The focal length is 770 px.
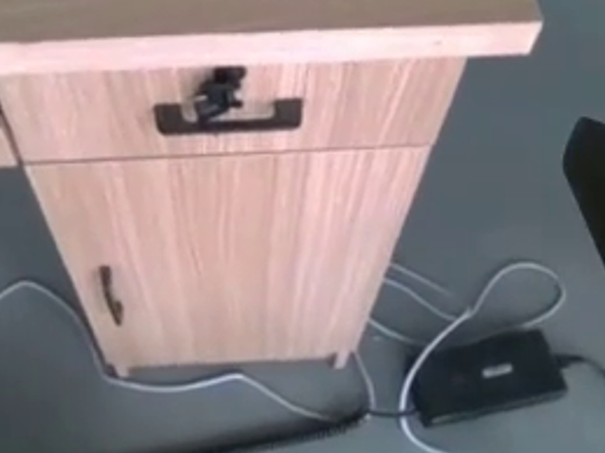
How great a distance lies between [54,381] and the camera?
1.03 meters

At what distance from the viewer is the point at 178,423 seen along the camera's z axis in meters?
1.02

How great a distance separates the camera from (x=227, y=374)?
105.5cm

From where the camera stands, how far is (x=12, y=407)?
1003 millimetres

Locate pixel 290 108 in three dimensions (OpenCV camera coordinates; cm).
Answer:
(-0.9, -8.5, 53.7)

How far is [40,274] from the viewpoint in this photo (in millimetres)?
1091

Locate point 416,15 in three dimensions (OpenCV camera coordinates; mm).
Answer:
(72, -135, 484)

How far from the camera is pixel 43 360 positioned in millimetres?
1039

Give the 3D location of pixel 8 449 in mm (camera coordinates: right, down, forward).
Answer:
(-392, 298, 976)

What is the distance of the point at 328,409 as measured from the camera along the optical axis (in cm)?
105.7

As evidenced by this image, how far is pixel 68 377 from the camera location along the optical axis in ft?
3.38

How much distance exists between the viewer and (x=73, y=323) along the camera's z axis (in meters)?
1.07
